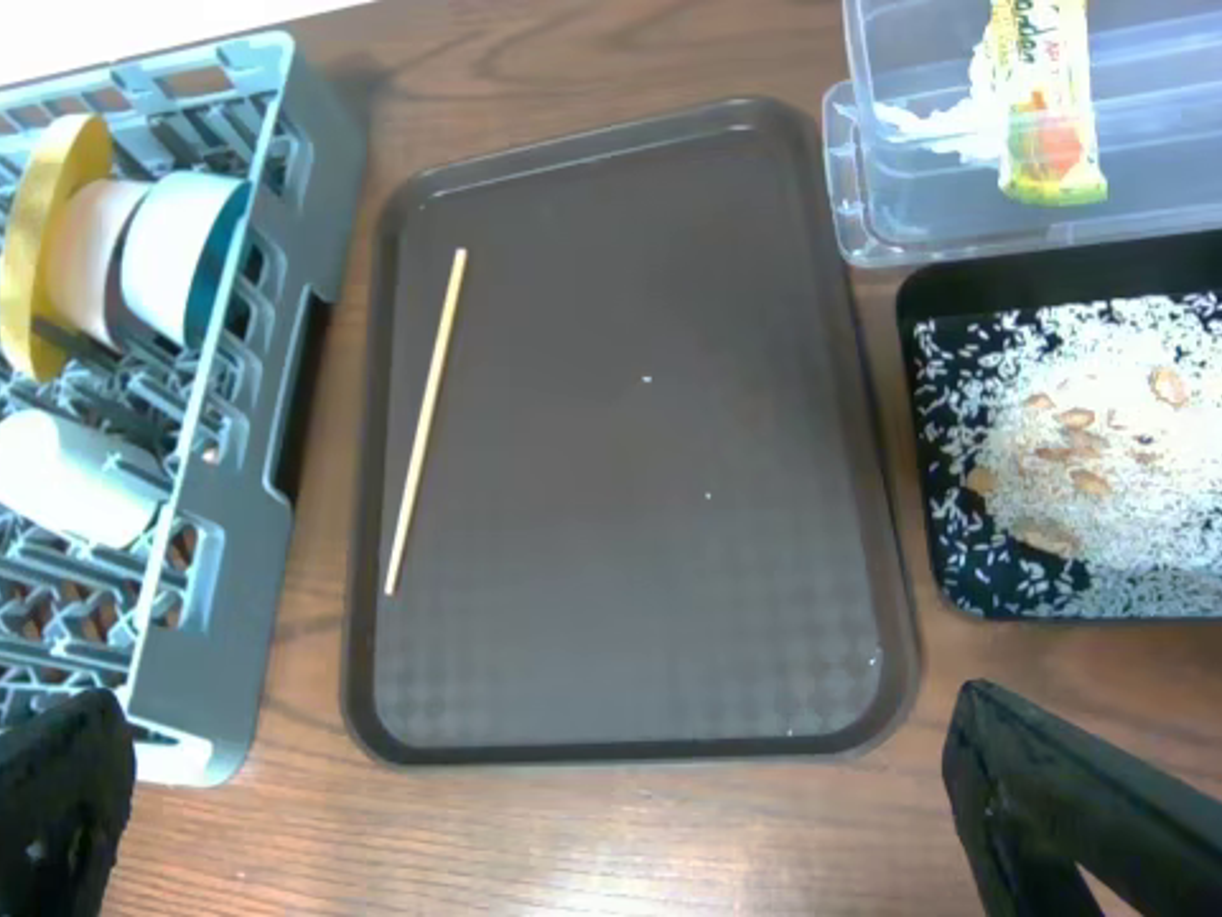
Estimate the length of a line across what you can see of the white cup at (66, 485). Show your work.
Actual span ≈ 6.4 cm
Edges: (51, 527), (89, 428)
Span in pixels = sqrt((89 - 51)^2 + (527 - 428)^2) = 106 px
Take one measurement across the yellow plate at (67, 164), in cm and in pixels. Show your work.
Actual span ≈ 16.6 cm
Edges: (23, 372), (75, 115)
Span in pixels = sqrt((75 - 23)^2 + (372 - 115)^2) = 262 px
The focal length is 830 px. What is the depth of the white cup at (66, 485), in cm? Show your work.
Distance from the camera = focal length * actual span / span in pixels = 830 * 6.4 / 106 = 50.1 cm
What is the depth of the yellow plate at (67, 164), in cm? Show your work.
Distance from the camera = focal length * actual span / span in pixels = 830 * 16.6 / 262 = 52.6 cm
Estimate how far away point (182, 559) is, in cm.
44.7
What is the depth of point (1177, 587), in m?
0.371
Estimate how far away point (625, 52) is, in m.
0.601
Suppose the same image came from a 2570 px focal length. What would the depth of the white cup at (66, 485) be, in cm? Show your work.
Distance from the camera = focal length * actual span / span in pixels = 2570 * 6.4 / 106 = 155.2 cm
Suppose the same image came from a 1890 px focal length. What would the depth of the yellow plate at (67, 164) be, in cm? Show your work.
Distance from the camera = focal length * actual span / span in pixels = 1890 * 16.6 / 262 = 119.7 cm
